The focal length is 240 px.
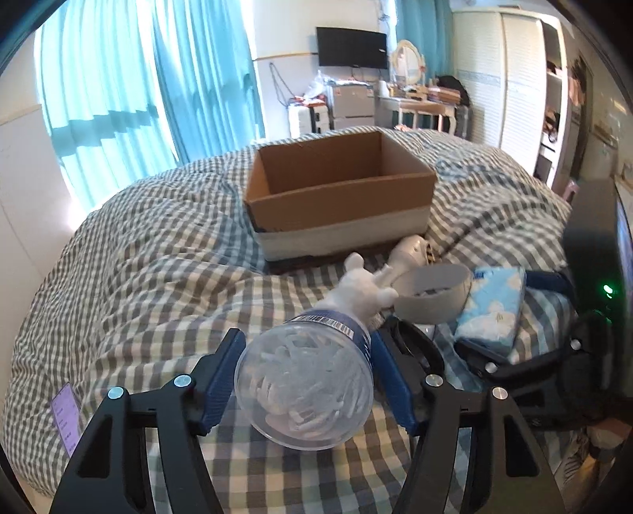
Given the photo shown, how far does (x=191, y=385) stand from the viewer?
6.8 cm

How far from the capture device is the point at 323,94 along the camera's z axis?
5.596ft

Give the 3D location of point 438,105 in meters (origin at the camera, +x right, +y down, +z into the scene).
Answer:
(0.913, -1.154, 1.217)

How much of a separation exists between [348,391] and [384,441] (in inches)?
3.70

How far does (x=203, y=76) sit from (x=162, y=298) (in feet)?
7.911

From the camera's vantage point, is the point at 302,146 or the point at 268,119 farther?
the point at 268,119

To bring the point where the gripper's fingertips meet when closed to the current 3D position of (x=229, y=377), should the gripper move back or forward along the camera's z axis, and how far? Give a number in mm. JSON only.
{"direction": "back", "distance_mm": 48}

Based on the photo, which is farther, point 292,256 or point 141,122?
point 141,122

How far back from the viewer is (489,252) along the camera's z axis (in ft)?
0.701

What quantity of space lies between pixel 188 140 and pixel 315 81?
51.96 inches

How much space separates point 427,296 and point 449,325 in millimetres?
41

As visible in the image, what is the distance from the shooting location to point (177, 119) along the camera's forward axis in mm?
1735

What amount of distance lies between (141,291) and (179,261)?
0.053 meters

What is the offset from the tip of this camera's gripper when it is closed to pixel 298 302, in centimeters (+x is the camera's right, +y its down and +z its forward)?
(-0.8, -0.5, 9.6)

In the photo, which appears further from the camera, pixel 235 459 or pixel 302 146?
pixel 302 146

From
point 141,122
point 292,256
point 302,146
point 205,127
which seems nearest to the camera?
point 292,256

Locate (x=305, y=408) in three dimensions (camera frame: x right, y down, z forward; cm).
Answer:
(-0.1, 4.9, 7.8)

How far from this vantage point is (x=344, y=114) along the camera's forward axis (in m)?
1.743

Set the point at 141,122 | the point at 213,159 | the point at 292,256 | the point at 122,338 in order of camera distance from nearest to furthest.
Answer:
the point at 122,338 → the point at 292,256 → the point at 213,159 → the point at 141,122

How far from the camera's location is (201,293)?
0.216 m

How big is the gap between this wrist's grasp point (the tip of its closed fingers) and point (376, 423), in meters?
0.084

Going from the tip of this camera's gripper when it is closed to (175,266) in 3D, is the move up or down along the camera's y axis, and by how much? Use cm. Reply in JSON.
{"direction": "up", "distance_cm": 3.9}

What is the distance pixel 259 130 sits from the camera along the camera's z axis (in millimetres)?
2077

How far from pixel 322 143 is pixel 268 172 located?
0.105 meters

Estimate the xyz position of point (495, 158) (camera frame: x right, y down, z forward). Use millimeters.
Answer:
(468, -279, 419)

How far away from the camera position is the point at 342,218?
0.854ft

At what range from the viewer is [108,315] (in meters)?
0.193
